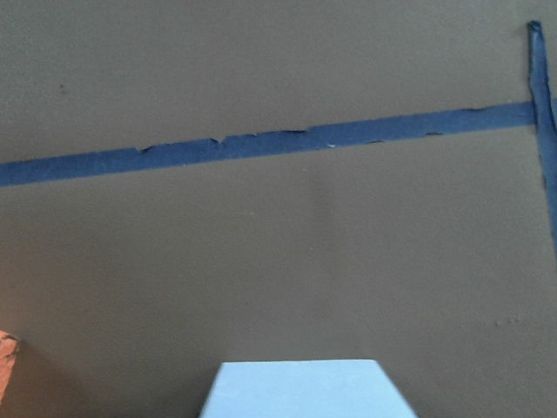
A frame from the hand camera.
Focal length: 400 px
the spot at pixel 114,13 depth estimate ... 17 centimeters
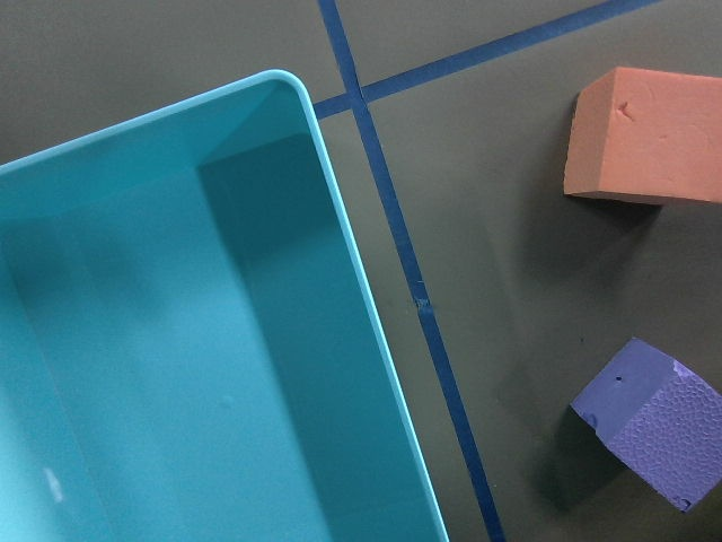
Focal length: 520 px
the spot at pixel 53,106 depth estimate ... 33 centimeters
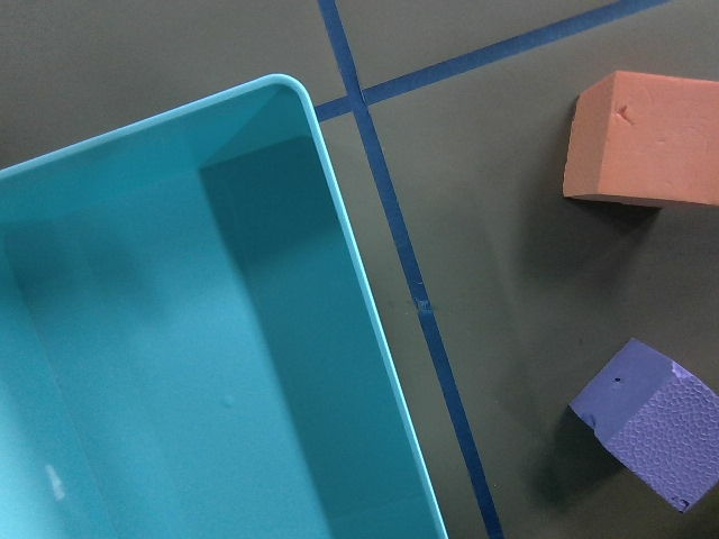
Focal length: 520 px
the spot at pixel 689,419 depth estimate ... 28 centimeters
